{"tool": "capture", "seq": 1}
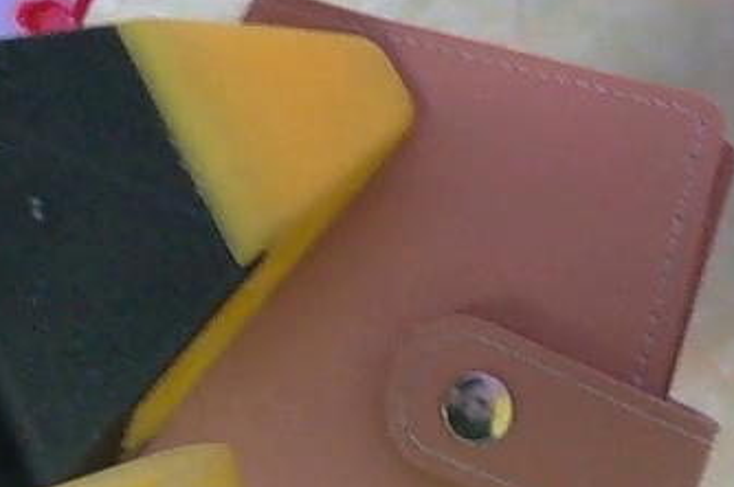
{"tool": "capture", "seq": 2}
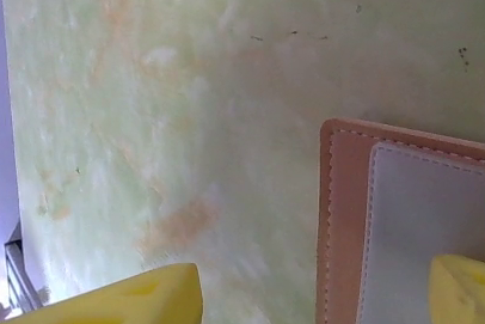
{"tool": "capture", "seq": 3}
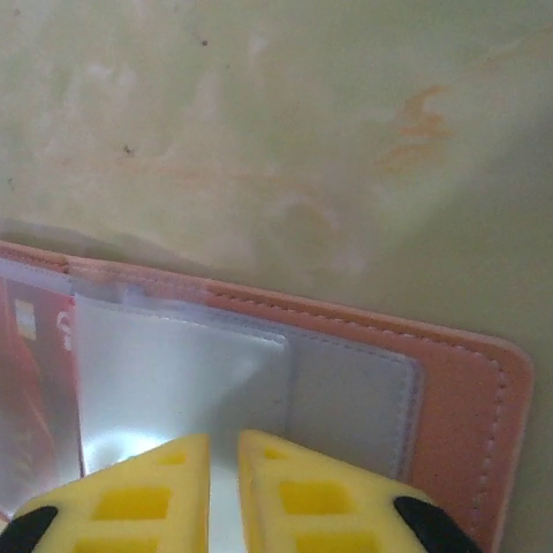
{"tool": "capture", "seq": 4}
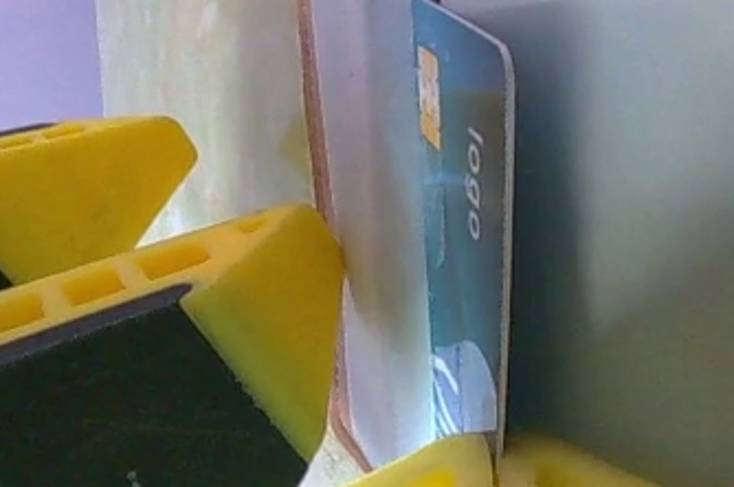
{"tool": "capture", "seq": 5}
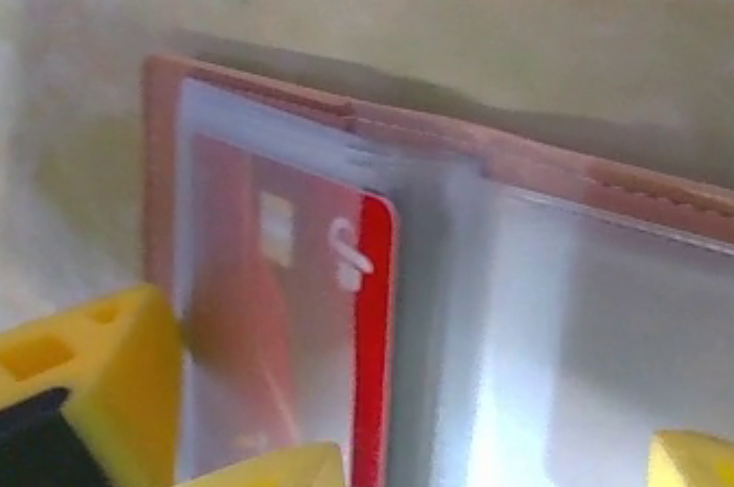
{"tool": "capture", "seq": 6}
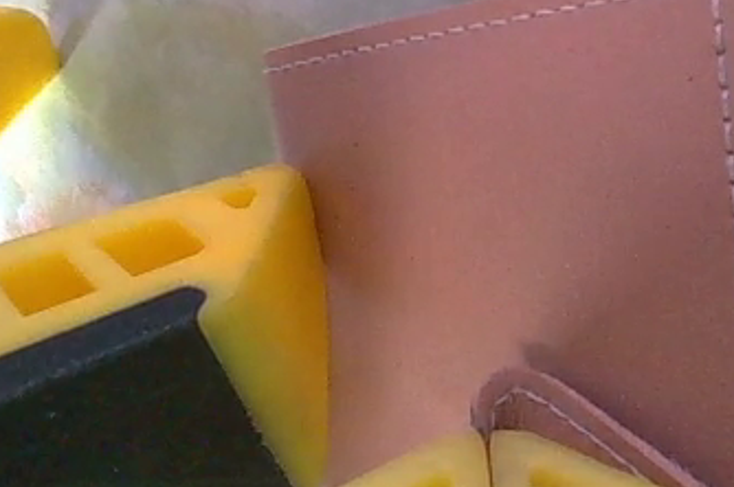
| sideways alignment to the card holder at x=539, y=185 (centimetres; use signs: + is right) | +0.5 |
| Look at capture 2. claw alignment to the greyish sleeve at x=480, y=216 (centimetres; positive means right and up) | [+3.2, +1.3] |
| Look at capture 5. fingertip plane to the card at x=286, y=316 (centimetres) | 5.6 |
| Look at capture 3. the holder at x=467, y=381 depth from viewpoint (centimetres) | 7.1 |
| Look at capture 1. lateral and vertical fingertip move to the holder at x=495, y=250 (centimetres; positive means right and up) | [+0.1, +0.6] |
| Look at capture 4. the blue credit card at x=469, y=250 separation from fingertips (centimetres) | 2.7 |
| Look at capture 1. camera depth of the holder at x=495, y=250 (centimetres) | 12.4 |
